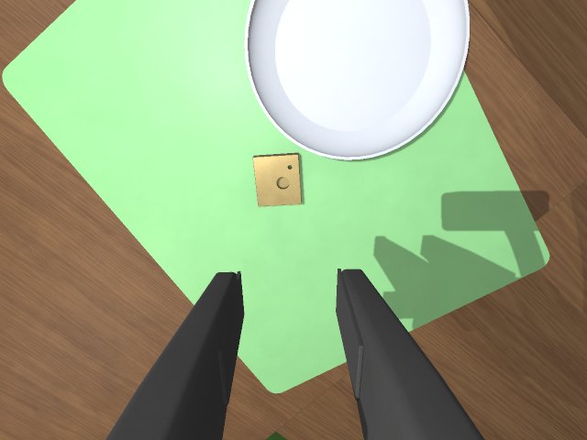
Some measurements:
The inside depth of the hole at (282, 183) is 1.0 centimetres.
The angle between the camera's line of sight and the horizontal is 70°.
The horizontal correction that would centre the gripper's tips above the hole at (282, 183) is 4.0 centimetres.
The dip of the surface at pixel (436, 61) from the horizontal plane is 28°.
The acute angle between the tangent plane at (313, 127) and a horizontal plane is 27°.
